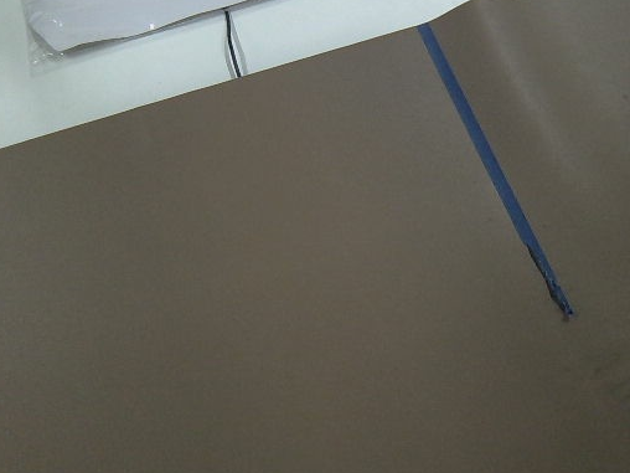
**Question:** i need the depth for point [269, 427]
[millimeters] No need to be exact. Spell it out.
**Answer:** Three hundred sixty-three millimetres

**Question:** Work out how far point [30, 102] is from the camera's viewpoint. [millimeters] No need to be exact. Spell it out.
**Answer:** Five hundred sixty-seven millimetres

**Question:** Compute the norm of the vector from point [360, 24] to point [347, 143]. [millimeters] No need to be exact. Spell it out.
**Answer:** Two hundred fifteen millimetres

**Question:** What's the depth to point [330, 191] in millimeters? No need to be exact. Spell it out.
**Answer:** Four hundred eighteen millimetres

